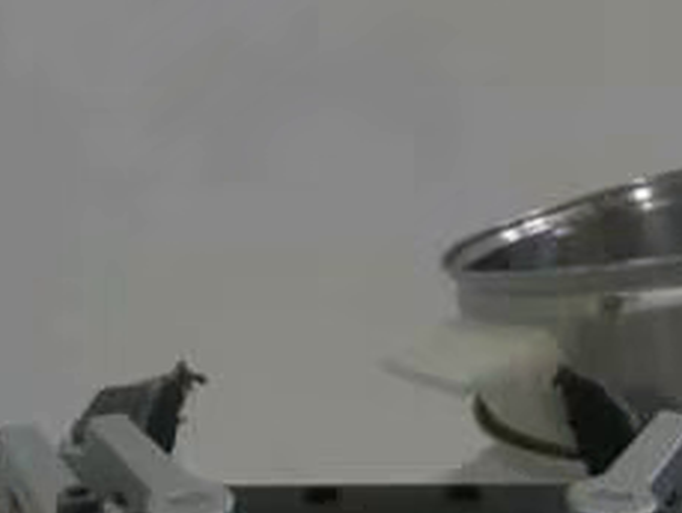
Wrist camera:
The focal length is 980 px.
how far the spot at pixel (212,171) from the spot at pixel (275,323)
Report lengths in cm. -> 12.2 cm
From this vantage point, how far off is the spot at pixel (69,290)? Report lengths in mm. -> 701 mm
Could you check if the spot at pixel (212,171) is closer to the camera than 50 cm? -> No
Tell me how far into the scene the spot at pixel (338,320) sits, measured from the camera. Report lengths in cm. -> 74.6 cm
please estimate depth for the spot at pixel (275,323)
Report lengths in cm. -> 73.6 cm
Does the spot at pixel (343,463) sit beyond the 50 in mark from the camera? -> No
